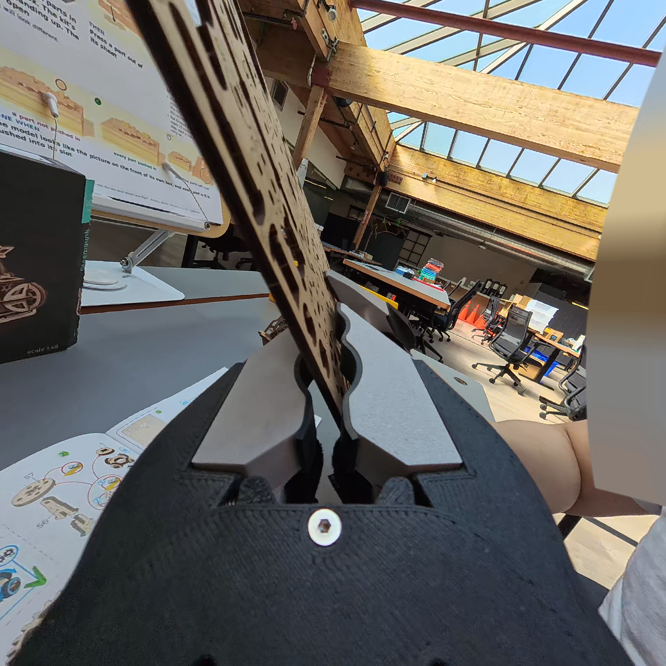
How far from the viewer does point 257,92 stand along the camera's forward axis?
8.9 centimetres

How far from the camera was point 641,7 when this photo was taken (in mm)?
3469

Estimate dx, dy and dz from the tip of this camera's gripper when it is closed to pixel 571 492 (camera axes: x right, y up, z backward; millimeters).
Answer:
(272, -196, -166)

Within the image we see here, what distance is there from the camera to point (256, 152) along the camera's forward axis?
68mm

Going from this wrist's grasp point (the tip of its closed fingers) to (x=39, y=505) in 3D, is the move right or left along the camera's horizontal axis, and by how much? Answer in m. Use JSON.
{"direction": "left", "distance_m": 0.159}

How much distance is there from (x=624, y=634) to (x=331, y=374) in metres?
0.359

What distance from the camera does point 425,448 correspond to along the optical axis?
0.067 meters

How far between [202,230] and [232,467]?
0.474 metres

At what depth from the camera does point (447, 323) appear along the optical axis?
322.0cm

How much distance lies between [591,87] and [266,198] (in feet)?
21.005

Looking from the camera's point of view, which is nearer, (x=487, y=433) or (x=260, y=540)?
(x=260, y=540)

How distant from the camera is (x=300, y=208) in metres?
0.124

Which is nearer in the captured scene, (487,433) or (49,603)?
(487,433)

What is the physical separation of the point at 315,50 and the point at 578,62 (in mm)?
3599

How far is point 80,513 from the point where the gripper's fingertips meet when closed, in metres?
0.181

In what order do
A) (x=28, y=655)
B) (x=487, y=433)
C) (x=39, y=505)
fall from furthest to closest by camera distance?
(x=39, y=505) → (x=487, y=433) → (x=28, y=655)

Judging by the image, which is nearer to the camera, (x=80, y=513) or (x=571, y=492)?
(x=80, y=513)

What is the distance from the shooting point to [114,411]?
9.48 inches

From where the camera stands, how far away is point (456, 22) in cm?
338.1

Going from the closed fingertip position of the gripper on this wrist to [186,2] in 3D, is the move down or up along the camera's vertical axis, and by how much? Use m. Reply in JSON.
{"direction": "up", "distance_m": 0.043}

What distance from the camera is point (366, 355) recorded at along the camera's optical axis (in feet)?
0.320

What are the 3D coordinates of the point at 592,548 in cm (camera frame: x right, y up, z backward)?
(137.4, -114.1, -148.1)

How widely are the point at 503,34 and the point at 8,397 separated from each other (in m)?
5.242

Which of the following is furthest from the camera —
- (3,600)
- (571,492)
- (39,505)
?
(571,492)

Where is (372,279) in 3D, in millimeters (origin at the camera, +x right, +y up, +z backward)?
(280, 375, -1969)

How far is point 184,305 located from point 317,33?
4.936 m

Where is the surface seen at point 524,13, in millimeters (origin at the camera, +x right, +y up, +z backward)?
(2674, 4454, -3898)
